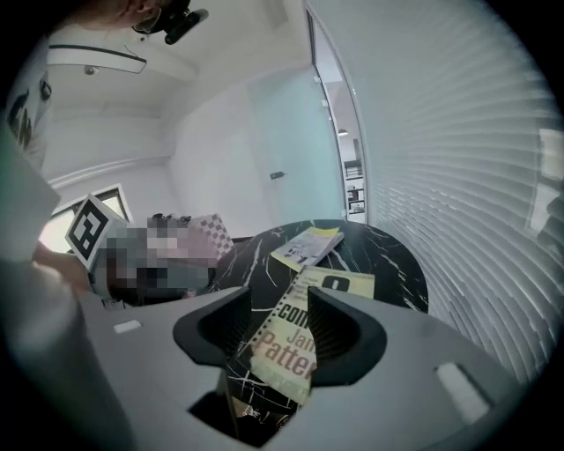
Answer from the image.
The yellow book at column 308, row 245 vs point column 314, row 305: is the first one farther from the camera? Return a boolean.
True

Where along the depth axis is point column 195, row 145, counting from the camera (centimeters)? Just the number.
182.4

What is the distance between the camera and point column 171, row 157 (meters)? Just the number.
2.022

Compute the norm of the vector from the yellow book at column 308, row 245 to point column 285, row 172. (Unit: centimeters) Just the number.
138.5

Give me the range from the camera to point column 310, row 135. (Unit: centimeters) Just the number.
141.5

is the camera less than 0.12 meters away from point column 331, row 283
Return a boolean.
False

